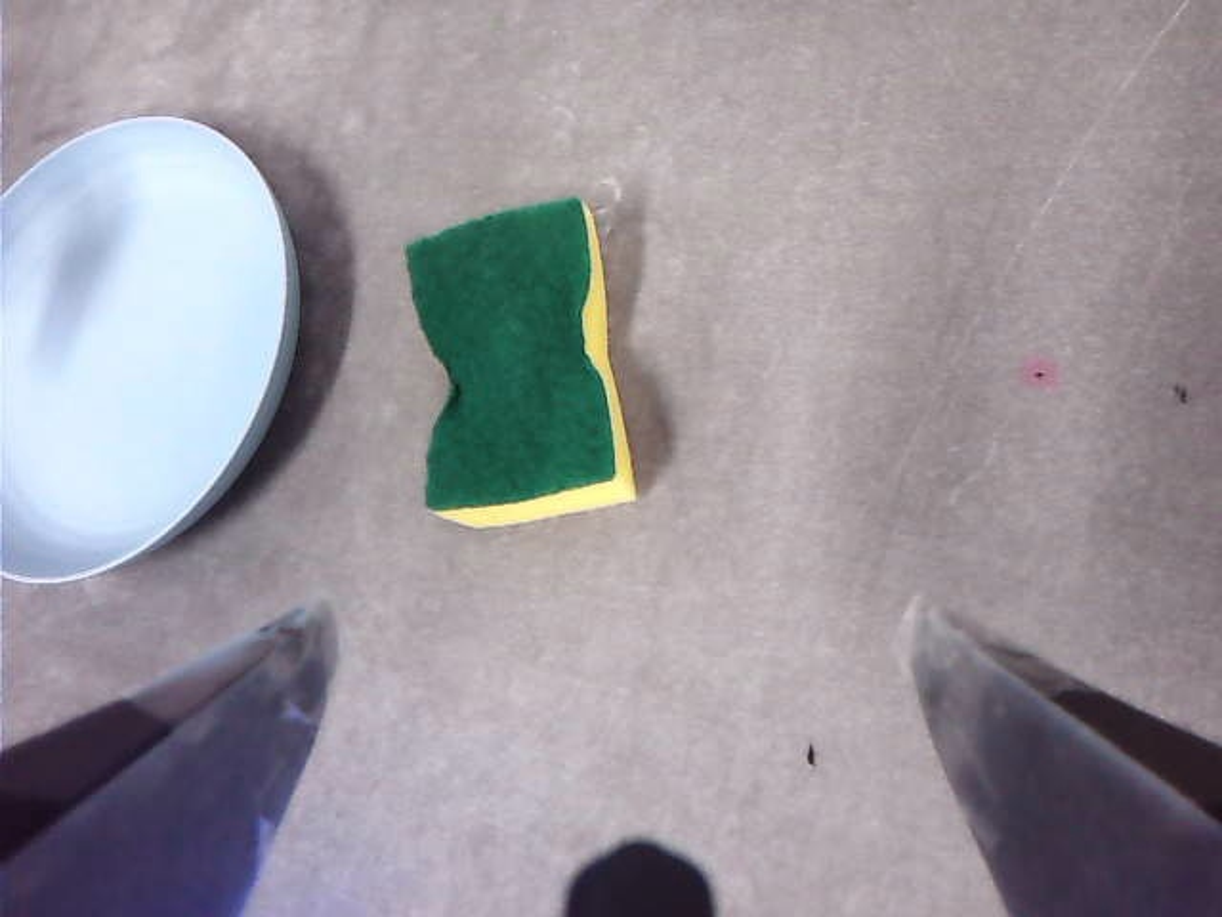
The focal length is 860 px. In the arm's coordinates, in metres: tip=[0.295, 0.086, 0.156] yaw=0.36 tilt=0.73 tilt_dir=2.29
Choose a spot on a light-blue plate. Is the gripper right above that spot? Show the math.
Light-blue plate: pixel (149, 266)
Going straight down, the gripper lands at: (762, 677)
Gap right in the image ≈ -0.258 m
Gap up in the image ≈ 0.175 m
Image right, in the arm's axes = (cos(yaw), sin(yaw)) = (cos(0.36), sin(0.36)) = (0.936, 0.352)
Image up, in the arm's axes = (-sin(yaw), cos(yaw)) = (-0.352, 0.936)
Move = gap right * image right + gap up * image up = -0.258 * (0.936, 0.352) + 0.175 * (-0.352, 0.936) = (-0.303, 0.073) m
New position = tip + move = (0.295, 0.086) + (-0.303, 0.073) = (-0.008, 0.159) m
Distance to move = sqrt((-0.303)^2 + 0.073^2) = 0.312 m
Lined up (within 0.02 m)? 0.312 >= 0.02, so no
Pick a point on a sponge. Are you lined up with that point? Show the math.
Sponge: pixel (527, 444)
Going straight down, the gripper lands at: (762, 677)
Gap right in the image ≈ -0.061 m
Gap up in the image ≈ 0.066 m
Image right, in the arm's axes = (cos(yaw), sin(yaw)) = (cos(0.36), sin(0.36)) = (0.936, 0.352)
Image up, in the arm's axes = (-sin(yaw), cos(yaw)) = (-0.352, 0.936)
Move = gap right * image right + gap up * image up = -0.061 * (0.936, 0.352) + 0.066 * (-0.352, 0.936) = (-0.080, 0.040) m
New position = tip + move = (0.295, 0.086) + (-0.080, 0.040) = (0.215, 0.126) m
Distance to move = sqrt((-0.080)^2 + 0.040^2) = 0.089 m
Lined up (within 0.02 m)? 0.089 >= 0.02, so no
